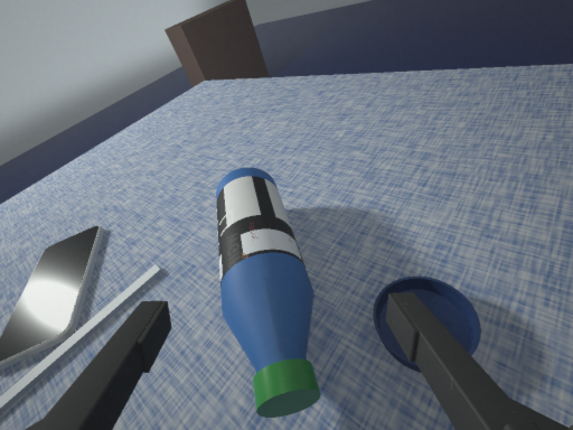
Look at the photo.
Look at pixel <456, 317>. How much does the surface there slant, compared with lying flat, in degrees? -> 1 deg.
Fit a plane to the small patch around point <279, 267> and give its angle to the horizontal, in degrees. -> 32 deg.
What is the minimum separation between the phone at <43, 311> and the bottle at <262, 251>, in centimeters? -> 14 centimeters.
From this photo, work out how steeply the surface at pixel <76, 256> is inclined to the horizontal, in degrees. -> 0 deg.
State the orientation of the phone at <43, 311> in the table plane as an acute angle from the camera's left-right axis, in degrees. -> 71 deg.
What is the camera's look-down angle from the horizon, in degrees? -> 41 deg.
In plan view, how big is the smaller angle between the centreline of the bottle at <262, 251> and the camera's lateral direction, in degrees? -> 77 deg.
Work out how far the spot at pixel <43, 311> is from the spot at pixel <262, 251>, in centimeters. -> 23 centimeters.
